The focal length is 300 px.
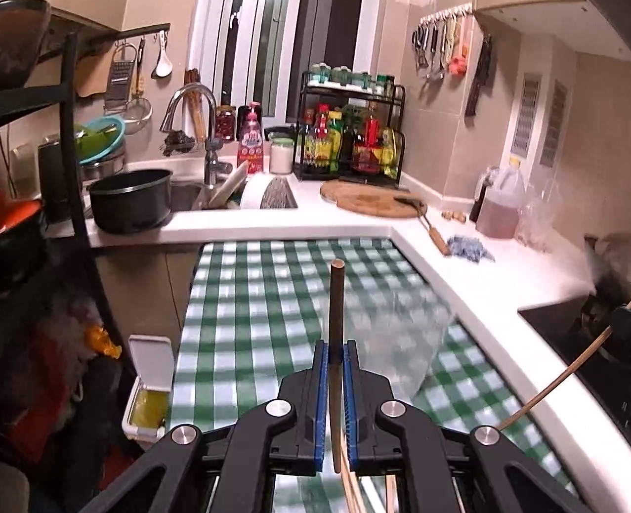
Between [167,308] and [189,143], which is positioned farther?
[189,143]

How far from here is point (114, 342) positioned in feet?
2.458

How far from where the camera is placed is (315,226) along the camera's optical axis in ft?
2.464

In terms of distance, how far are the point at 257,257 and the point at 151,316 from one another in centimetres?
39.6

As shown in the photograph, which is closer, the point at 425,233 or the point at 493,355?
the point at 493,355

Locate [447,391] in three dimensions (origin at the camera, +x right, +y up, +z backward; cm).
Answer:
(19.1, -19.6, -38.2)

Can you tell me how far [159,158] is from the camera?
1099 mm

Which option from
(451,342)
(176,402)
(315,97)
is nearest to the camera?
(176,402)

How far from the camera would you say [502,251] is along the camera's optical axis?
72.5 cm

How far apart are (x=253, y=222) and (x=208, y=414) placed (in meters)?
0.490

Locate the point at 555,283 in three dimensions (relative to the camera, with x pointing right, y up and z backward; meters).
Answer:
(0.603, -0.061, -0.590)

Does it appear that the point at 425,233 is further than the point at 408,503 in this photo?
Yes

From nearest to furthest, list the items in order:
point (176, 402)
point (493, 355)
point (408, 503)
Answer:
point (408, 503) → point (176, 402) → point (493, 355)

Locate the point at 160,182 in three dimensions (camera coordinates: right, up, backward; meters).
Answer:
(-0.348, 0.168, -0.607)

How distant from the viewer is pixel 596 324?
419 millimetres

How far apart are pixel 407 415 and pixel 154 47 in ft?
4.465

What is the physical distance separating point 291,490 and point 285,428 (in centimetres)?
27.5

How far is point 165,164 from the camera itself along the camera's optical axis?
3.611ft

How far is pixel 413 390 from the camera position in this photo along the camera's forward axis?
372 millimetres

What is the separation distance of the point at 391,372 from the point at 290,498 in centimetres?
19.1

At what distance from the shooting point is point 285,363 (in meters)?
0.420

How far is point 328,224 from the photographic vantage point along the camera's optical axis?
761 millimetres

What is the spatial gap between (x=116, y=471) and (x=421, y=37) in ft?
5.755
